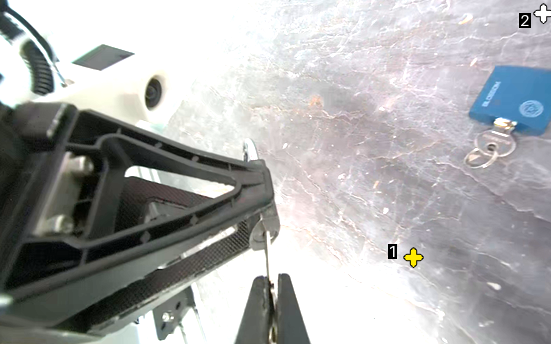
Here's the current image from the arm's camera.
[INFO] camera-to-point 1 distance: 7 in
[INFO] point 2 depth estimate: 6 in
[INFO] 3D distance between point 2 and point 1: 7 in
